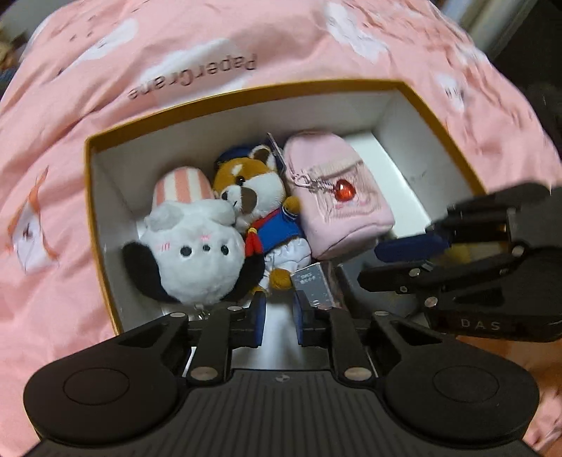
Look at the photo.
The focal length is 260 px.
depth check: point x=448, y=146 vs the slim silvery card box seen at x=313, y=285, which is farther

point x=448, y=146

The fluffy plush dog seen at x=197, y=257 closer than 3 in to the lens?

no

What's the distance to point x=221, y=43 from the camera position? No need to be exact.

10 in

How far into the scene is point x=300, y=63, counting from the camera? No need to be exact.

12 in

How far does the camera sit from point x=367, y=130? No need to be exact.

11 in

Report the point-to-point distance between the fluffy plush dog seen at x=197, y=257 and point x=448, y=146. No need to be exact.

10 in

